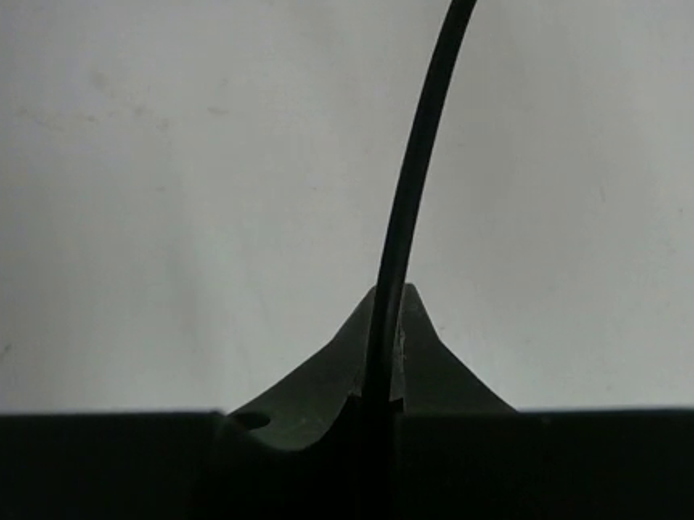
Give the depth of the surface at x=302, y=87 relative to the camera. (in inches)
18 inches
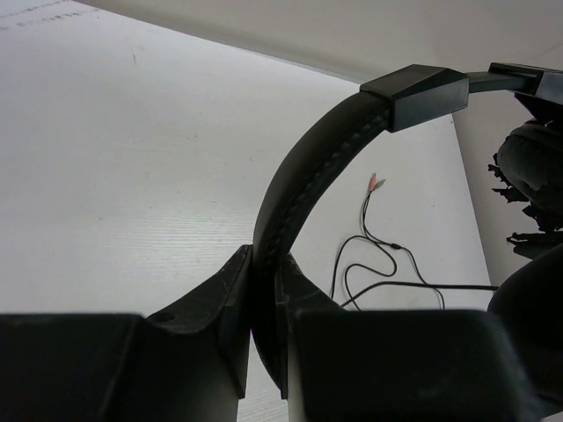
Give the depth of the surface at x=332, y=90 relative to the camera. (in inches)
27 inches
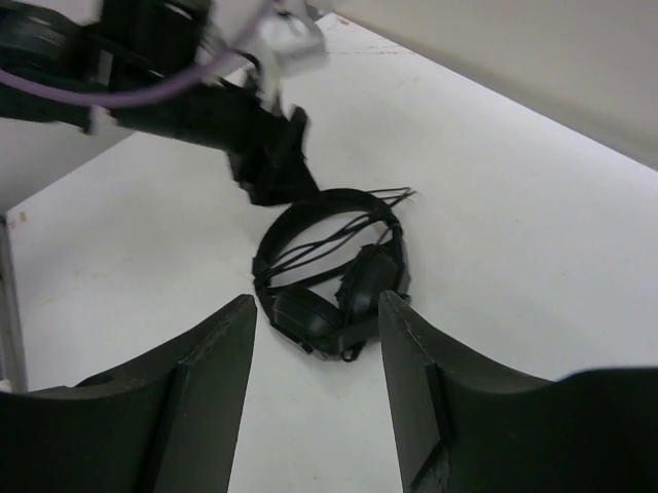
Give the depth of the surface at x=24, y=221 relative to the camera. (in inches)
26 inches
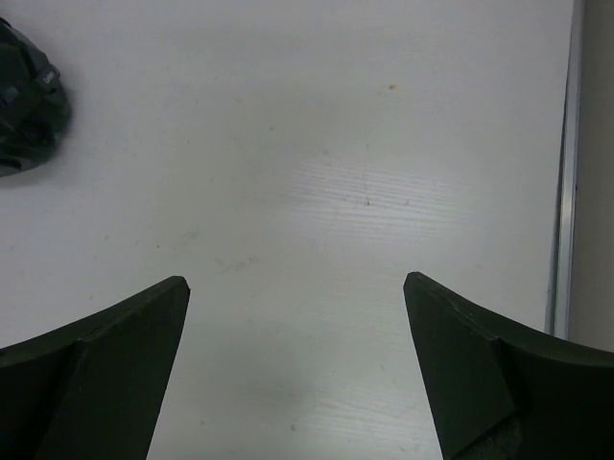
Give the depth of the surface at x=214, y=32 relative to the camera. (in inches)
16 inches
